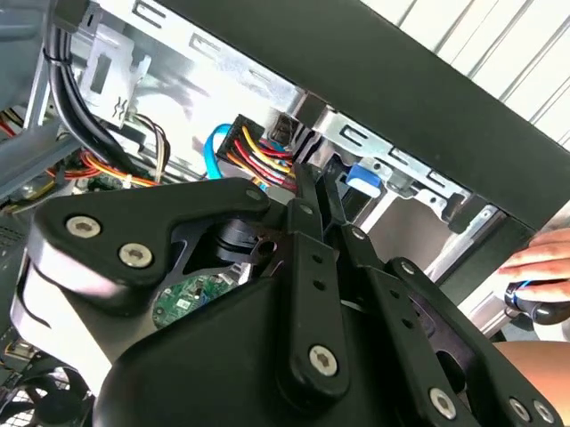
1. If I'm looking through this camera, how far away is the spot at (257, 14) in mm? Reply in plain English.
The spot at (257, 14) has a depth from the camera of 125 millimetres.
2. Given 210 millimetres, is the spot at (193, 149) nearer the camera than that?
No
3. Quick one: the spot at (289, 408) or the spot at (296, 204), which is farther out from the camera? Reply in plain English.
Between the spot at (289, 408) and the spot at (296, 204), the one that lies farther from the camera is the spot at (296, 204).
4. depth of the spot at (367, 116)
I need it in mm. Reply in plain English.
Measured from the camera, the spot at (367, 116) is 142 millimetres away.
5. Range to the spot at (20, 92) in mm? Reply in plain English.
The range from the camera to the spot at (20, 92) is 262 millimetres.
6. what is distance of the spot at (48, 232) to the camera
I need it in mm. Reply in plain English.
Relative to the camera, the spot at (48, 232) sits at a depth of 66 millimetres.
